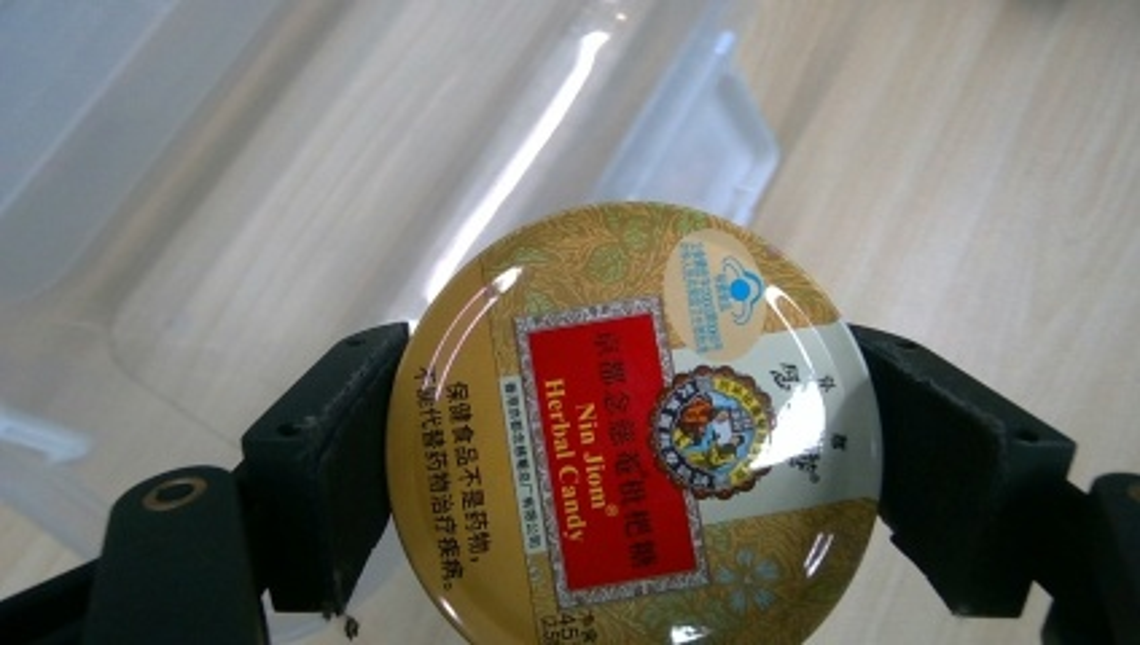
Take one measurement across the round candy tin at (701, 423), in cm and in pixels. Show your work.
True size ≈ 6.5 cm
Edges: (391, 423), (877, 423)
Apparent size = 877 − 391 = 486 px
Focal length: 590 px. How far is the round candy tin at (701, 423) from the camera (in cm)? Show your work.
Depth = focal length × true size ÷ apparent size = 590 × 6.5 ÷ 486 = 7.9 cm
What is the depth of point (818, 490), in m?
0.076
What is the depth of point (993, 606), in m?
0.069
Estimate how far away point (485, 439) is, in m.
0.077
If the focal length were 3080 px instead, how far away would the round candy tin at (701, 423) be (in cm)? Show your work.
Depth = focal length × true size ÷ apparent size = 3080 × 6.5 ÷ 486 = 41.2 cm
